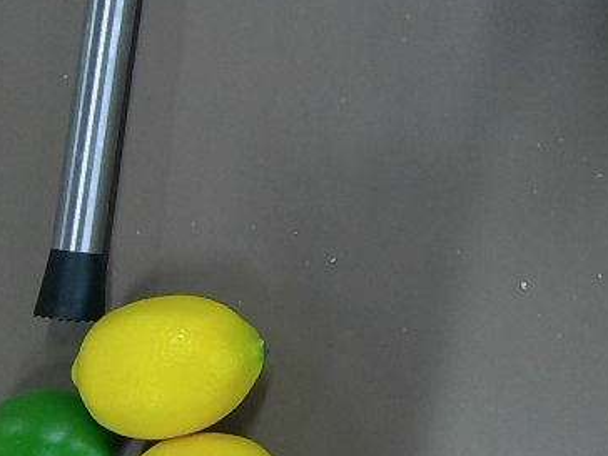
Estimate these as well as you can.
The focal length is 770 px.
the spot at (70, 20) camera depth: 0.44 m.
the spot at (99, 298) distance from the spot at (468, 40): 0.23 m.
straight-line distance the spot at (391, 328) to the spot at (580, 49): 0.17 m.
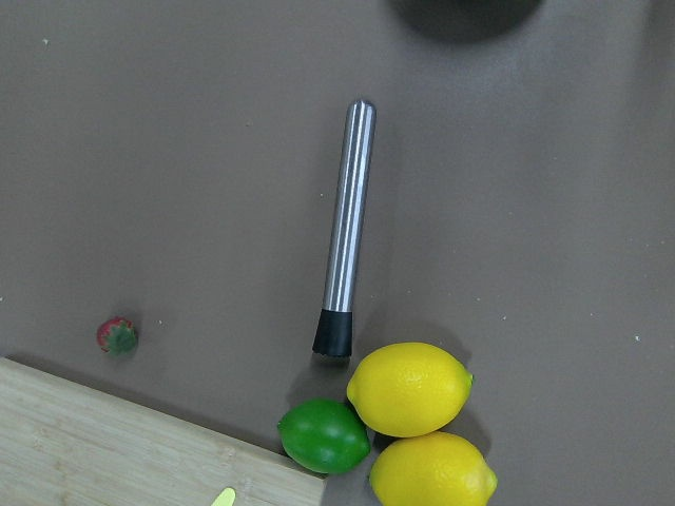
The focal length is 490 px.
the spot at (222, 150) camera depth: 0.43 m.
the spot at (578, 40) distance from the spot at (639, 114): 0.07 m.
straight-line distance the spot at (110, 403) to the spot at (396, 44): 0.39 m.
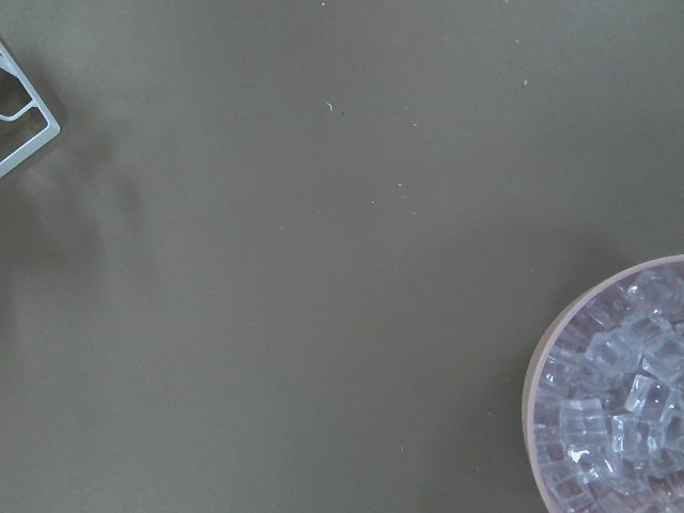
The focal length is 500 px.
the spot at (289, 284) camera depth: 0.39 m.
the spot at (125, 205) distance from the spot at (267, 166): 0.12 m.
straight-line distance the spot at (596, 204) to the spot at (389, 460): 0.25 m.
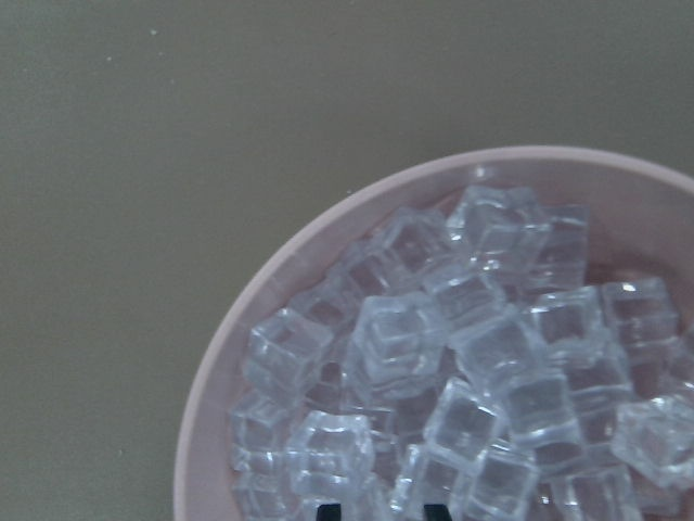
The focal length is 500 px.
the spot at (471, 266) camera depth: 0.16 m.
the spot at (114, 457) distance from the spot at (330, 422): 0.14 m.
straight-line distance the spot at (476, 256) to the spot at (654, 382): 0.08 m.
